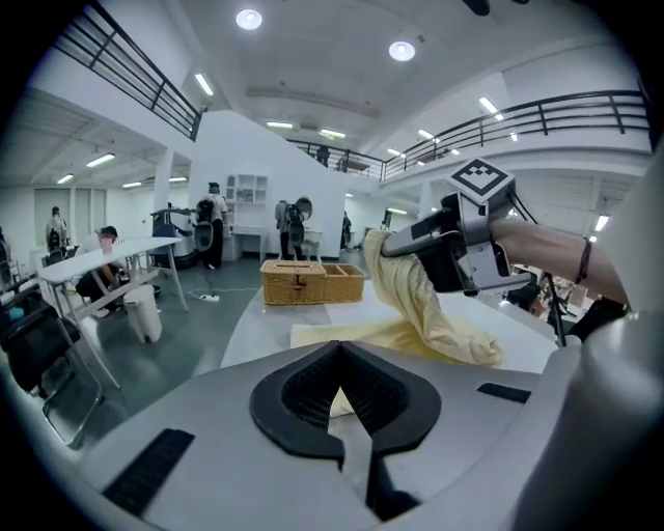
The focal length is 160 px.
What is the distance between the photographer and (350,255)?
17.035ft

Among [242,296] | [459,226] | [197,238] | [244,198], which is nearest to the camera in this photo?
[459,226]

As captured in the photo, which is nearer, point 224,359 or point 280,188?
point 224,359

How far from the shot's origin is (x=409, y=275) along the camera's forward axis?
204 millimetres

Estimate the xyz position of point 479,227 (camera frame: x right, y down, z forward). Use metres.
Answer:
(0.147, -0.037, 0.126)

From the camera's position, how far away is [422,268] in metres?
0.200

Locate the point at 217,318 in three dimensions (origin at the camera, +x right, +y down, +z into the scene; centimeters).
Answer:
(-117.4, 54.5, 127.9)

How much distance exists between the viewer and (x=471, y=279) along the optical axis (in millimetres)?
139

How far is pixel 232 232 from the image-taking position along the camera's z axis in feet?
9.405

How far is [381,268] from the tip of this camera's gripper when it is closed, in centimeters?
14.8

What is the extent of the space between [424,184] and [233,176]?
14.795 ft

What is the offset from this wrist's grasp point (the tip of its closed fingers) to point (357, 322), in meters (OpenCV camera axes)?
(0.046, 0.098, 0.280)

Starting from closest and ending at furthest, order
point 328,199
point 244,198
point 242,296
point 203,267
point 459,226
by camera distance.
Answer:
point 459,226 → point 242,296 → point 203,267 → point 244,198 → point 328,199

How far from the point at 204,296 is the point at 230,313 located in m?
0.532

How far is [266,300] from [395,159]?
6.366 metres

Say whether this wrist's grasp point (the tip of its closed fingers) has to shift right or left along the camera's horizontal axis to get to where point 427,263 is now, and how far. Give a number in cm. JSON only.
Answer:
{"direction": "right", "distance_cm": 11.8}

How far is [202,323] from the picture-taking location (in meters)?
1.165

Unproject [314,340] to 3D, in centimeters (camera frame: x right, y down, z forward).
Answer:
(-4.0, 14.1, 26.8)

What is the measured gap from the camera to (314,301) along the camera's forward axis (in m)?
0.445

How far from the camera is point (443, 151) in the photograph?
295.5 centimetres

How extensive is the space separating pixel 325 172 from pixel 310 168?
37.5 centimetres

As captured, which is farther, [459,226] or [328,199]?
[328,199]

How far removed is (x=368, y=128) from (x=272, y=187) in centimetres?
614.2

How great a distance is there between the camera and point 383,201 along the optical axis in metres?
6.614

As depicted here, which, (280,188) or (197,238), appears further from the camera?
(280,188)

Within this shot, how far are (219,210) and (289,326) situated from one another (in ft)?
9.723

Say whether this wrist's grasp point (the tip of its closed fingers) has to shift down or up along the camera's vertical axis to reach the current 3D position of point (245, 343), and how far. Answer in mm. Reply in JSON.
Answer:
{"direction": "down", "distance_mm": 103}
